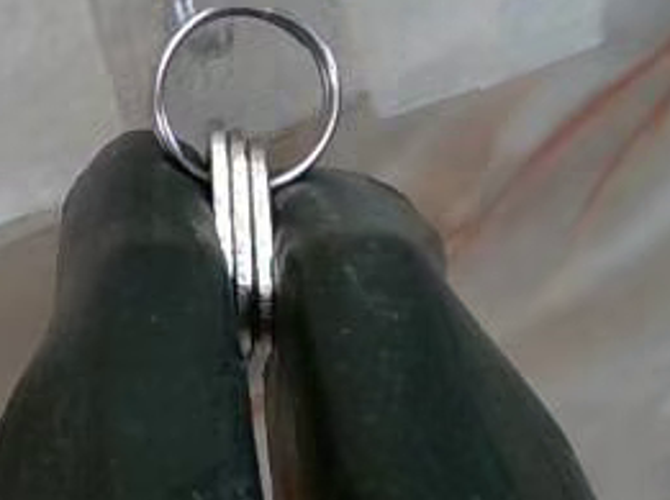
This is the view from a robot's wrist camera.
The z-distance from the camera to the surface at (11, 180) is 12.0 centimeters.
The camera sees the surface at (381, 3) at a depth of 12.7 centimeters.
The depth of the surface at (376, 55) is 13.2 centimeters.
The photo places the surface at (609, 139) at a depth of 16.8 centimeters.
The photo places the surface at (630, 278) at a depth of 19.8 centimeters.
Ranking the surface at (591, 319) and the surface at (270, 252) by depth, the farther comes out as the surface at (591, 319).
